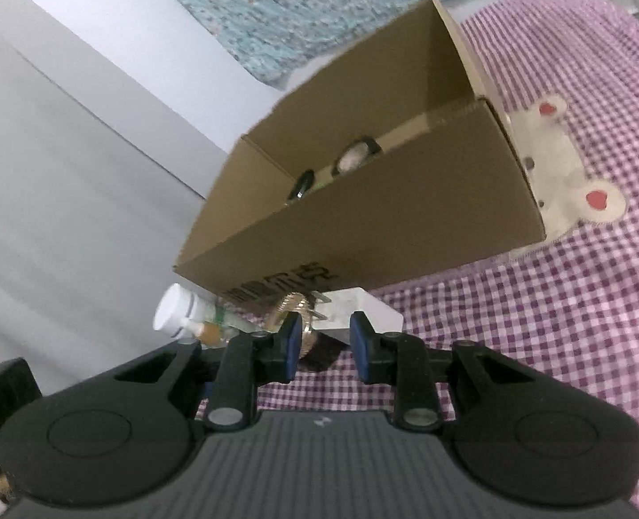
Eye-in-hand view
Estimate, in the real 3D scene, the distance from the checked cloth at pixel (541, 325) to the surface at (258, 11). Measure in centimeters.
156.9 cm
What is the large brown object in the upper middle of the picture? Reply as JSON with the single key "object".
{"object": "open cardboard box"}
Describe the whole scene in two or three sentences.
An open brown cardboard box sits on a purple and white checked cloth, with a couple of dark-rimmed round things inside it. In front of the box are a small bottle with a white cap, a white plug-like item with metal prongs and a shiny gold-coloured object, with a black two-fingered gripper at the bottom of the view. A cream animal-shaped piece with red heart shapes lies to the right, and a pale grey surface fills the left side.
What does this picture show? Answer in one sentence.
A black gripper reaches towards a few small items beside an open cardboard box on a purple and white checked cloth.
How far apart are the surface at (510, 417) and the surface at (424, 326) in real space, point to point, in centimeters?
20.7 cm
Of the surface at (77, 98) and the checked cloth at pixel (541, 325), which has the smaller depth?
The checked cloth at pixel (541, 325)
